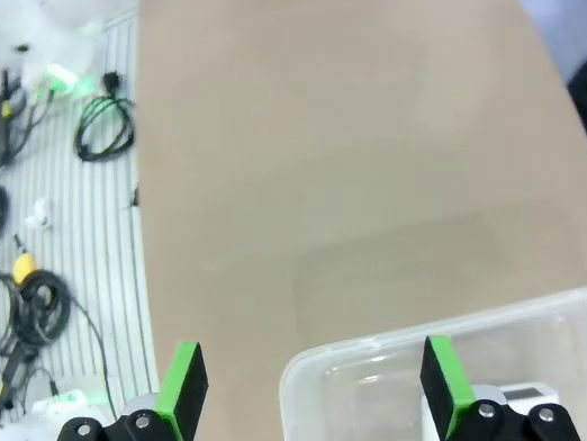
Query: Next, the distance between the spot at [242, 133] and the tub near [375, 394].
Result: Straight line: 35.9 cm.
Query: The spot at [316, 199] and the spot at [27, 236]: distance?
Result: Around 67.5 cm, point to point.
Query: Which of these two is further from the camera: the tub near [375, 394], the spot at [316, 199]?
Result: The more distant is the spot at [316, 199].
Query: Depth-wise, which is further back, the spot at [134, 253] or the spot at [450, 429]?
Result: The spot at [134, 253], it's more distant.
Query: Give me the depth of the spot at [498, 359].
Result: Roughly 38.8 cm.
